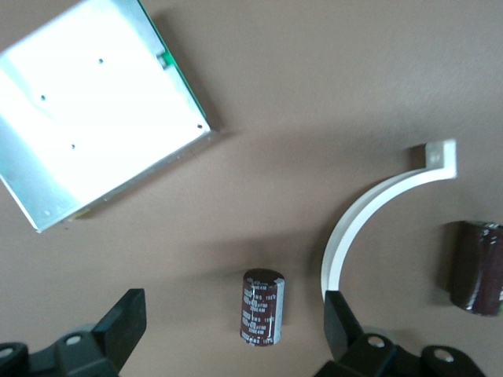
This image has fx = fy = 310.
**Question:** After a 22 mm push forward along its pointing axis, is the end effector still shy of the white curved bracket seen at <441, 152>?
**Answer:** yes

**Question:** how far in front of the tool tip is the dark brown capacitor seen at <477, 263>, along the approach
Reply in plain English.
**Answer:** Only counting the approach direction, the dark brown capacitor seen at <477, 263> is forward of the fingertip plane by 4.6 cm.

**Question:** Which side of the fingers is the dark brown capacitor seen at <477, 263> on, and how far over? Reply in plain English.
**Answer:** The left/right displacement of the dark brown capacitor seen at <477, 263> relative to the tool tip is 16.5 cm to the right.

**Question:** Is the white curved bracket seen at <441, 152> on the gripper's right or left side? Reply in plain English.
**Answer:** To bring the tool in line with the white curved bracket seen at <441, 152>, nudge it right.

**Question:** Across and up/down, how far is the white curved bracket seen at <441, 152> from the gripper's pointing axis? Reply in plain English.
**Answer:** To center the white curved bracket seen at <441, 152> on the tool axis, the gripper moves 13.4 cm to the right and 8.5 cm up.

